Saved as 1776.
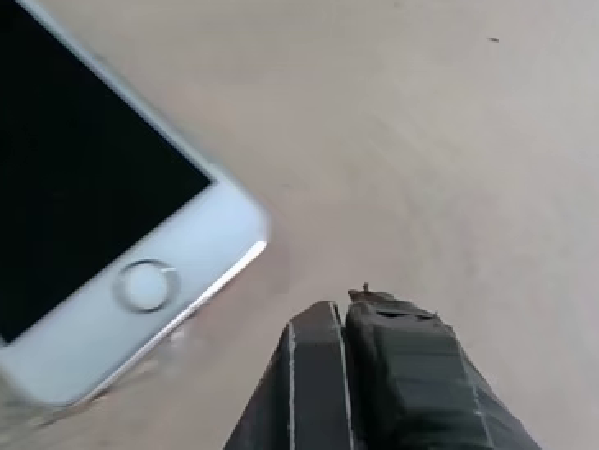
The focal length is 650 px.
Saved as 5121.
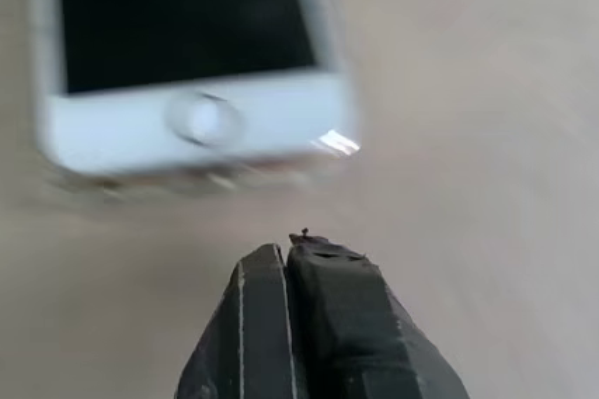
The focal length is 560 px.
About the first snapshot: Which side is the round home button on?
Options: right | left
left
